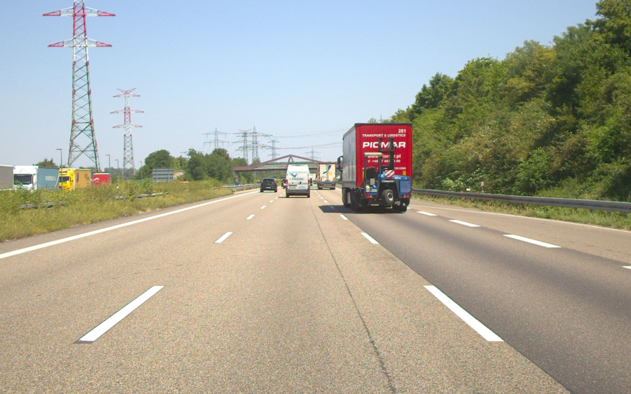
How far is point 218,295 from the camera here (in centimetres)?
1592

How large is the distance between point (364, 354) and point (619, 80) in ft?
169

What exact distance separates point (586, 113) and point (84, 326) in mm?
54299

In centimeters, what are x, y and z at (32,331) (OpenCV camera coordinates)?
(-283, 133, 1238)

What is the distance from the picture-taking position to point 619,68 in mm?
63869

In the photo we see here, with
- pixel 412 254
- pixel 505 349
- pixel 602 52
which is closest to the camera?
pixel 505 349

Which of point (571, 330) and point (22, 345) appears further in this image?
point (571, 330)

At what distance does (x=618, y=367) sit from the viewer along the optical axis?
33.0 ft

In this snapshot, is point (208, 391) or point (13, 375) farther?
point (13, 375)

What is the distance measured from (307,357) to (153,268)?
35.6 feet

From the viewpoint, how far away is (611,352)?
10.8m

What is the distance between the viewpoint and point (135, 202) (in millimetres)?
54735

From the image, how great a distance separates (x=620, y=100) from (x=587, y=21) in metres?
16.1

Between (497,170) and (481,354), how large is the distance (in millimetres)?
68356

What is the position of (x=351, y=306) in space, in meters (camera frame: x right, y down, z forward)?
(0.43, 1.29, 14.67)

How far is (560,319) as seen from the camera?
43.7 ft

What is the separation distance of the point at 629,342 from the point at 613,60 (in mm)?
54394

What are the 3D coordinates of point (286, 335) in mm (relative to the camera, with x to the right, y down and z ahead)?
(-283, 1338, 12015)

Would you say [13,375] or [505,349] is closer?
[13,375]

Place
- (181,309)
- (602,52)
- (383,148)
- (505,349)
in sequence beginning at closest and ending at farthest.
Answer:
1. (505,349)
2. (181,309)
3. (383,148)
4. (602,52)

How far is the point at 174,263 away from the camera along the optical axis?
2190 centimetres

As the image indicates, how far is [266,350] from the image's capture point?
429 inches

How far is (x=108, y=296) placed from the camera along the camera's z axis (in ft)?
51.8
